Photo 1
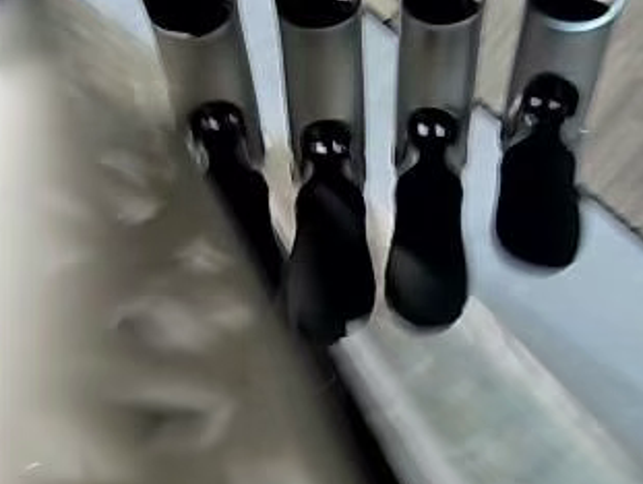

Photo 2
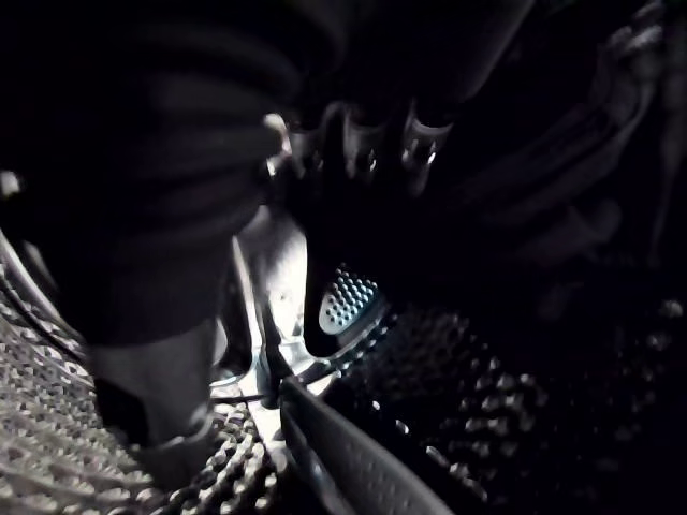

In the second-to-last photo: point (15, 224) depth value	14 centimetres
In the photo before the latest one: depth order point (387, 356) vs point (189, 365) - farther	point (387, 356)
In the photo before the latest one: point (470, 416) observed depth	19 centimetres
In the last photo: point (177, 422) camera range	7 centimetres
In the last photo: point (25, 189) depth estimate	5 centimetres
